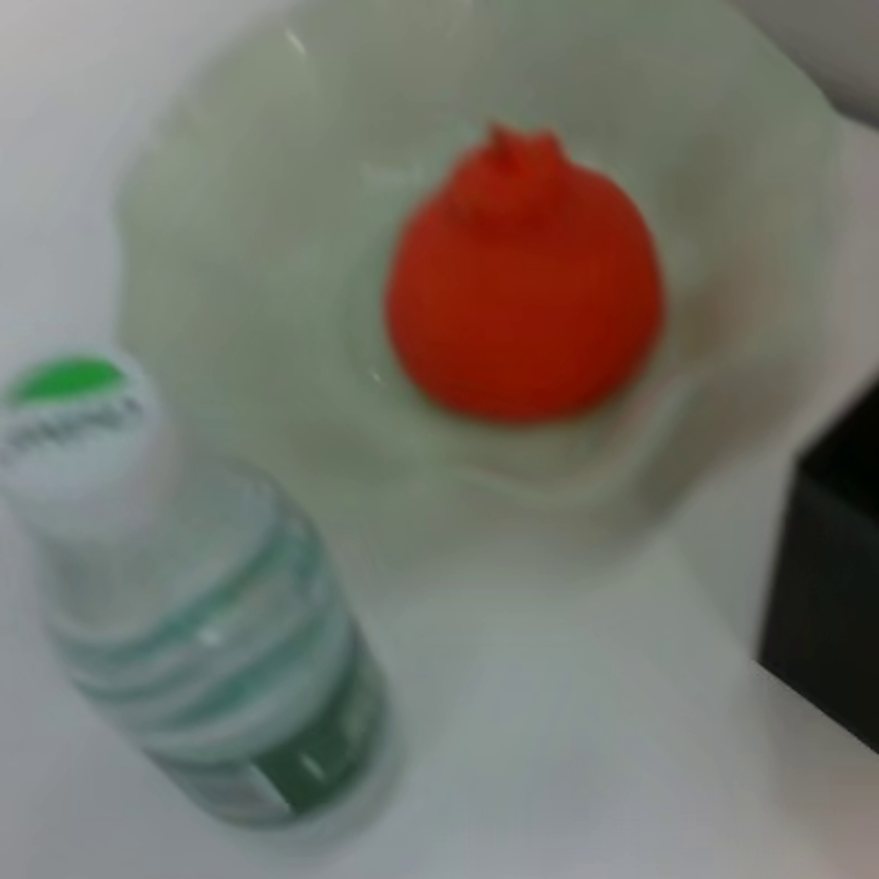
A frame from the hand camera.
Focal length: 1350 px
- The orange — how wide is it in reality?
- 0.079 m
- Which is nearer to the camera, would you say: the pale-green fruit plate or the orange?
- the orange
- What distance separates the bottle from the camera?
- 0.261 m
